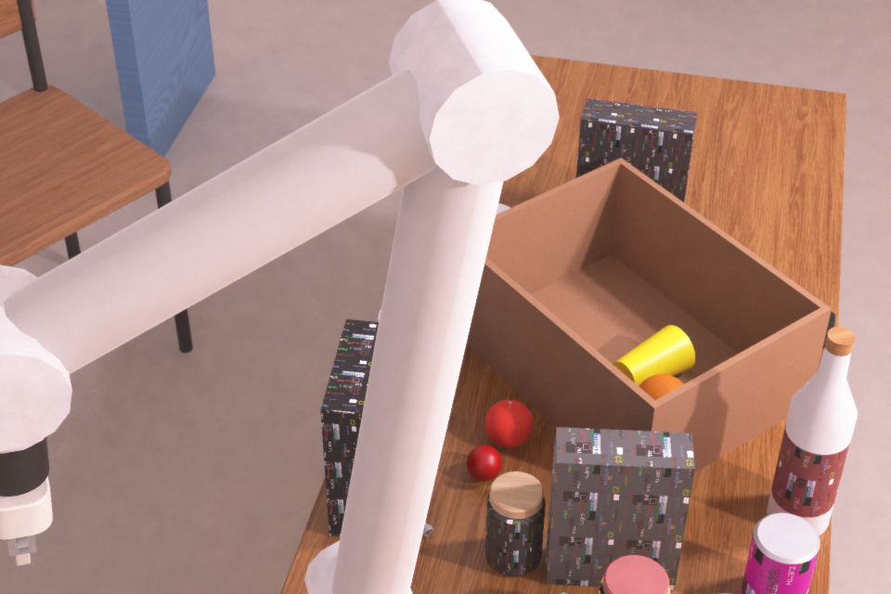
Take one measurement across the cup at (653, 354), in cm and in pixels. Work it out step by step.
True size ≈ 5.1 cm
Endpoints: (644, 341), (666, 373)
Size in the image = √((666 - 644)² + (373 - 341)²) = 39 px
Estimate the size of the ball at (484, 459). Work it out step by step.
True size ≈ 4.3 cm
Endpoints: (484, 445), (484, 480)
Size in the image = 480 - 445 = 35 px
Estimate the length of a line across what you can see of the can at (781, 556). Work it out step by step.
True size ≈ 7.2 cm
Endpoints: (750, 550), (814, 564)
Size in the image = √((814 - 750)² + (564 - 550)²) = 66 px
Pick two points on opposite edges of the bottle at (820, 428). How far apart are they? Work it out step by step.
True size ≈ 7.3 cm
Endpoints: (787, 420), (851, 436)
Size in the image = √((851 - 787)² + (436 - 420)²) = 66 px
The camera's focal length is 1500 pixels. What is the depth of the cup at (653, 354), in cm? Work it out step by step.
Depth = focal length × true size / size in the image = 1500 × 5.1 / 39 = 196.2 cm
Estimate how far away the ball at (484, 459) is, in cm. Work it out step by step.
Depth = focal length × true size / size in the image = 1500 × 4.3 / 35 = 184.3 cm
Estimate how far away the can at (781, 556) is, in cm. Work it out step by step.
Depth = focal length × true size / size in the image = 1500 × 7.2 / 66 = 163.6 cm
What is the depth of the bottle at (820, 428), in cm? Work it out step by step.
Depth = focal length × true size / size in the image = 1500 × 7.3 / 66 = 165.9 cm
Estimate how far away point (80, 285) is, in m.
1.19
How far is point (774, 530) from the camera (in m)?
1.69
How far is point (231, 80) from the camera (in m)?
3.85
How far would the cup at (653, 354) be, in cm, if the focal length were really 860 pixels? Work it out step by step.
Depth = focal length × true size / size in the image = 860 × 5.1 / 39 = 112.5 cm
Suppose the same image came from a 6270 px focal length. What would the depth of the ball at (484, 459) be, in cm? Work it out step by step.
Depth = focal length × true size / size in the image = 6270 × 4.3 / 35 = 770.3 cm
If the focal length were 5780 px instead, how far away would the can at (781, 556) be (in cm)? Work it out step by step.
Depth = focal length × true size / size in the image = 5780 × 7.2 / 66 = 630.5 cm
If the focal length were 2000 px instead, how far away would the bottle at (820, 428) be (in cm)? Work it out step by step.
Depth = focal length × true size / size in the image = 2000 × 7.3 / 66 = 221.2 cm
